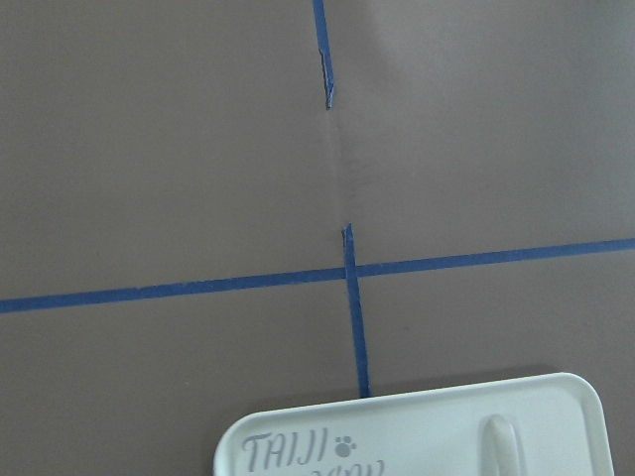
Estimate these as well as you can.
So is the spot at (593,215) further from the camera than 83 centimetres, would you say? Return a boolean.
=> False
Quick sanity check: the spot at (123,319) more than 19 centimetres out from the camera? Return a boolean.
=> True
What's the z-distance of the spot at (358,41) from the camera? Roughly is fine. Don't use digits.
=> Forty-two centimetres
